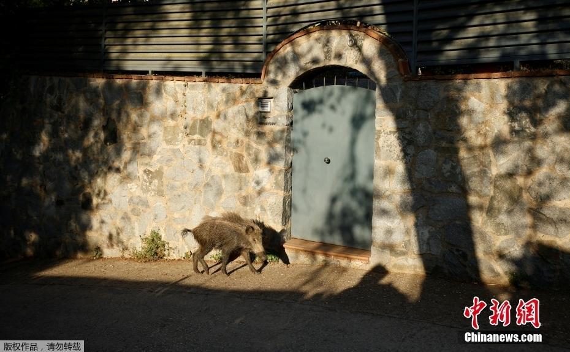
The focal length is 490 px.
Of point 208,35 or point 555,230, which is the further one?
point 208,35

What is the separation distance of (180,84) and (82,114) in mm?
2129

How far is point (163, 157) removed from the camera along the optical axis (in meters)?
8.16

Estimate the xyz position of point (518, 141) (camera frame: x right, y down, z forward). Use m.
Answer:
(2.68, -0.40, 5.68)

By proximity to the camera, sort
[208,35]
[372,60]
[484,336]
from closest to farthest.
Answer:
1. [484,336]
2. [372,60]
3. [208,35]

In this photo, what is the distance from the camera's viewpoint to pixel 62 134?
900 centimetres

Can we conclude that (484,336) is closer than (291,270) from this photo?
Yes

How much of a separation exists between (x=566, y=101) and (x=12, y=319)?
6735 millimetres

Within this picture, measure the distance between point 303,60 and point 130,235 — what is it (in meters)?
4.23

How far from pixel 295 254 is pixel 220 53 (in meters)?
3.45

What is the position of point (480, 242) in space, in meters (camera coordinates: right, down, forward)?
(2.34, 0.79, 5.94)

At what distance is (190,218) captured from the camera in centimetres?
802

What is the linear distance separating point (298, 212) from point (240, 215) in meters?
0.91

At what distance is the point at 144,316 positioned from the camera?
5.56m

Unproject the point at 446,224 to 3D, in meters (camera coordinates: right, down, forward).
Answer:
(2.01, 0.60, 6.15)

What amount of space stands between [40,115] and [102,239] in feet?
8.55

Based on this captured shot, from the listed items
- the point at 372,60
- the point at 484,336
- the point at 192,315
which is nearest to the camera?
the point at 484,336

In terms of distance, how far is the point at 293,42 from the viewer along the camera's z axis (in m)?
7.08

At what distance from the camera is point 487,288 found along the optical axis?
5789 millimetres

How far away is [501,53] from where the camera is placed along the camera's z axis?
19.3ft

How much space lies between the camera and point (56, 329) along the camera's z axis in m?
5.30

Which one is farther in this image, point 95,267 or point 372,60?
point 95,267

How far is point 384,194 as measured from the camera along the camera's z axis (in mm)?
6520
